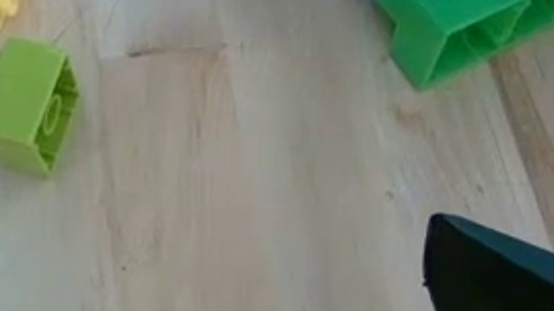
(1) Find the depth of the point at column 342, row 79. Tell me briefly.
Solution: Somewhere near 23.6 cm.
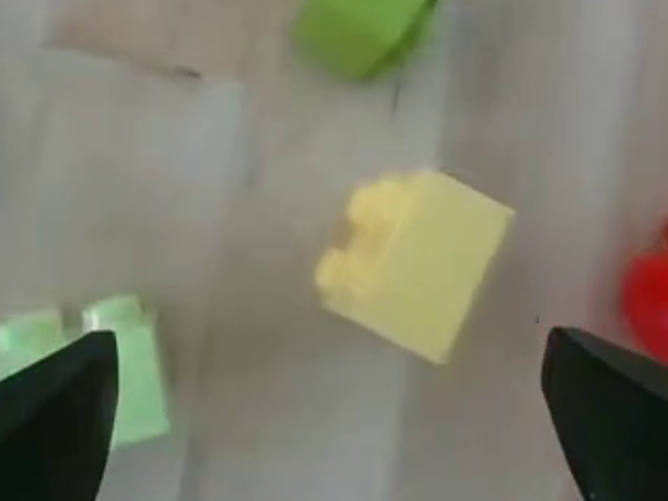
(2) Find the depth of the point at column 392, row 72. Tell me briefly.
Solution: Somewhere near 15.8 cm.
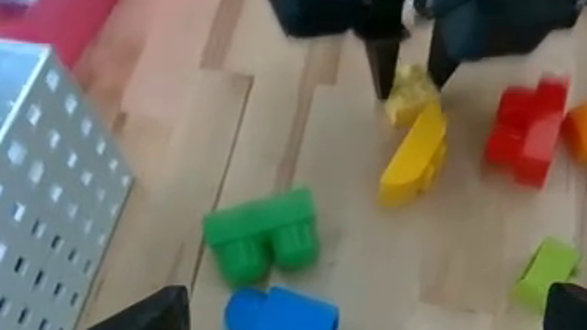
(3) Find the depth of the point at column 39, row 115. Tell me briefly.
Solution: Somewhere near 26.6 cm.
